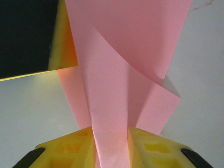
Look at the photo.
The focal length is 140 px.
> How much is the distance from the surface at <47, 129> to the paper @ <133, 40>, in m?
approx 0.101 metres
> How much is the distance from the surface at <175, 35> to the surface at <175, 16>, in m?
approx 0.015 metres
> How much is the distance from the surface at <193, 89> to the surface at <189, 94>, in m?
approx 0.005 metres
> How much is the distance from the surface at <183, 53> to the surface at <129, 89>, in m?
approx 0.047 metres
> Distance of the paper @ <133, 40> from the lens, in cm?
Roughly 10.7 centimetres.
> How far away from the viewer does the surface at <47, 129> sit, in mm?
Roughly 116 millimetres from the viewpoint.
